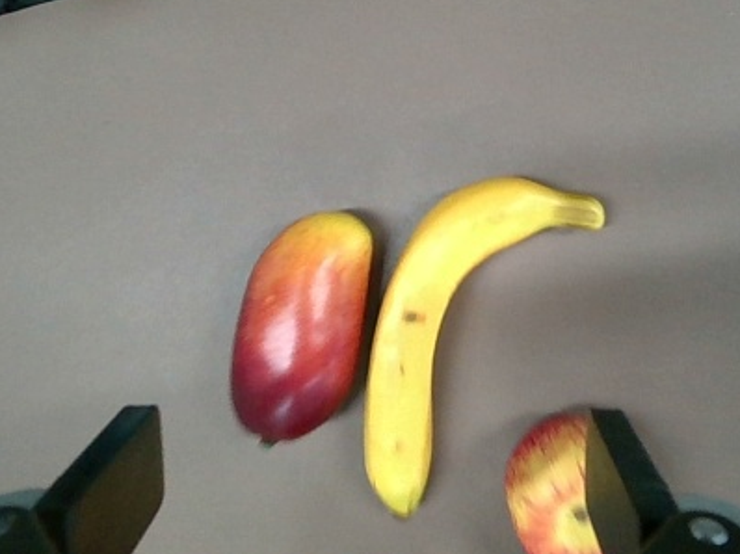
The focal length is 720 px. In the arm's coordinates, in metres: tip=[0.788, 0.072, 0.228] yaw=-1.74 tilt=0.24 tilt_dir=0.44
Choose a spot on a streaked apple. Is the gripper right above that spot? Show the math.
Streaked apple: at (560, 502)
Spot straight below the gripper: (460, 332)
Gap right in the picture ≈ 0.049 m
Gap up in the picture ≈ -0.068 m
Picture right, in the arm's axes = (cos(yaw), sin(yaw)) = (cos(-1.74), sin(-1.74)) = (-0.168, -0.986)
Picture up, in the arm's axes = (-sin(yaw), cos(yaw)) = (0.986, -0.168)
Move = gap right × picture right + gap up × picture up = 0.049 × (-0.168, -0.986) + (-0.068) × (0.986, -0.168) = (-0.075, -0.037) m
Goal = tip + move = (0.788, 0.072) + (-0.075, -0.037) = (0.713, 0.035) m
Distance to move = √((-0.075)² + (-0.037)²) = 0.084 m
Lined up (within 0.02 m)? 0.084 ≥ 0.02, so no
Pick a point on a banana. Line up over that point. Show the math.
Banana: at (432, 335)
Spot straight below the gripper: (460, 332)
Gap right in the picture ≈ -0.011 m
Gap up in the picture ≈ 0.002 m
Picture right, in the arm's axes = (cos(yaw), sin(yaw)) = (cos(-1.74), sin(-1.74)) = (-0.168, -0.986)
Picture up, in the arm's axes = (-sin(yaw), cos(yaw)) = (0.986, -0.168)
Move = gap right × picture right + gap up × picture up = -0.011 × (-0.168, -0.986) + 0.002 × (0.986, -0.168) = (0.004, 0.011) m
Goal = tip + move = (0.788, 0.072) + (0.004, 0.011) = (0.792, 0.083) m
Distance to move = √(0.004² + 0.011²) = 0.012 m
Lined up before the move (within 0.02 m)? 0.012 < 0.02, so yes
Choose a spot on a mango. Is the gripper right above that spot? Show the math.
Mango: at (303, 322)
Spot straight below the gripper: (460, 332)
Gap right in the picture ≈ -0.071 m
Gap up in the picture ≈ 0.010 m
Picture right, in the arm's axes = (cos(yaw), sin(yaw)) = (cos(-1.74), sin(-1.74)) = (-0.168, -0.986)
Picture up, in the arm's axes = (-sin(yaw), cos(yaw)) = (0.986, -0.168)
Move = gap right × picture right + gap up × picture up = -0.071 × (-0.168, -0.986) + 0.010 × (0.986, -0.168) = (0.022, 0.068) m
Goal = tip + move = (0.788, 0.072) + (0.022, 0.068) = (0.810, 0.140) m
Distance to move = √(0.022² + 0.068²) = 0.071 m
Lined up (within 0.02 m)? 0.071 ≥ 0.02, so no
